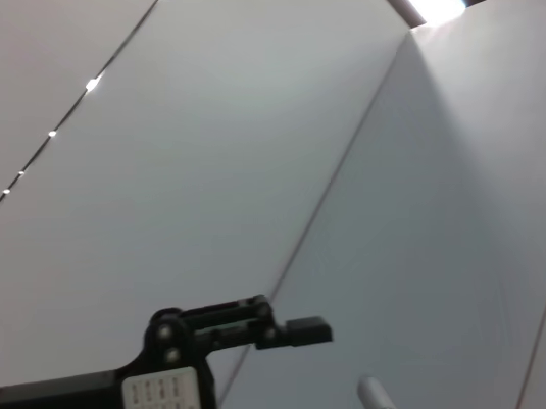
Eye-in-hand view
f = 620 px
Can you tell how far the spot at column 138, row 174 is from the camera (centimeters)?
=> 81.1
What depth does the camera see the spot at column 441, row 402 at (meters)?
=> 0.603
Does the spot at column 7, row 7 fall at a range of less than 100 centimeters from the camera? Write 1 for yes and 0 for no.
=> 1
